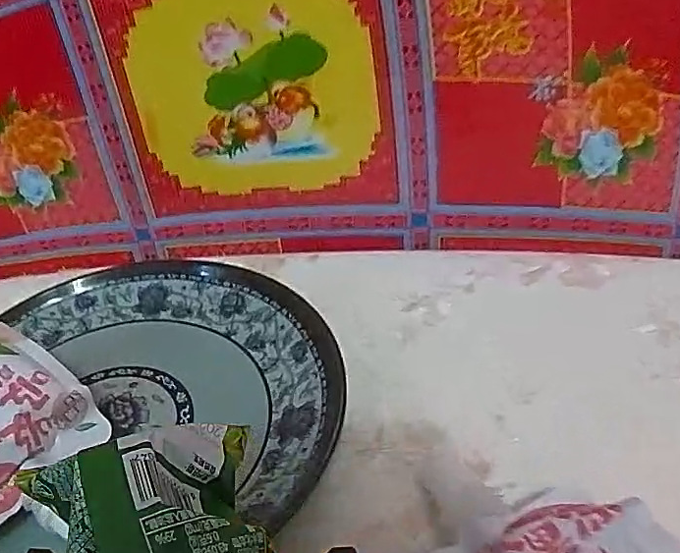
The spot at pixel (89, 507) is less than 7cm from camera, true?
No.

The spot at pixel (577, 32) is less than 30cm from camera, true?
Yes.

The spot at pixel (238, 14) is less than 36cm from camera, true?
Yes.

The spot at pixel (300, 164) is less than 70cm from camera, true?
Yes.

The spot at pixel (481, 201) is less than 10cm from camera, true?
No.

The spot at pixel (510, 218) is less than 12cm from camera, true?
No.

